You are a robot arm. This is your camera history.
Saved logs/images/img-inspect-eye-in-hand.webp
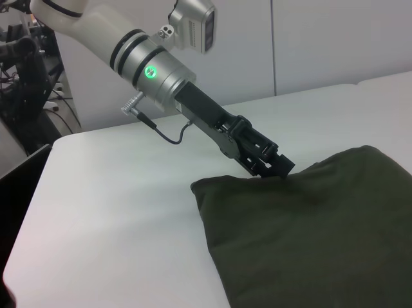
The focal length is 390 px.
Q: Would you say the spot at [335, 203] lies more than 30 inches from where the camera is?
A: no
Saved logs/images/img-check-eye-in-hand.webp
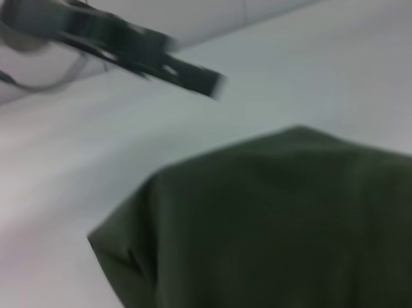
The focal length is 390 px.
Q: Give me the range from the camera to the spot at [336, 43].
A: Roughly 27.4 inches.
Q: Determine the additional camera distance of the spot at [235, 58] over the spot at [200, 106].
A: Roughly 7.3 inches.
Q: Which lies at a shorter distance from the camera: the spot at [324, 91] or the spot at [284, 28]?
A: Closer: the spot at [324, 91]
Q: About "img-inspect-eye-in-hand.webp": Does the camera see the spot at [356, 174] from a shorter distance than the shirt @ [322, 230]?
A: no
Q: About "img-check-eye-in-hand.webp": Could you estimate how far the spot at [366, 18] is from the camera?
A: That's 31.9 inches.
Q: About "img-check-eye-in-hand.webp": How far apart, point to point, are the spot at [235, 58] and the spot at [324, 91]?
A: That's roughly 10.1 inches.
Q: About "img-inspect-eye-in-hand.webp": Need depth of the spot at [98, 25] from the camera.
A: The spot at [98, 25] sits about 15.8 inches away.
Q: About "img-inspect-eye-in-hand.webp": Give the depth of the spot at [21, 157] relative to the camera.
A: Maybe 61.7 inches.
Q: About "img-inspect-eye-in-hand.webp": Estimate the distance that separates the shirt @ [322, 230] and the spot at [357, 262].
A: Straight line: 2.0 inches.
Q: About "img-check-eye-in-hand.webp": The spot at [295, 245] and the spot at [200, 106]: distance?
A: ~12.1 inches
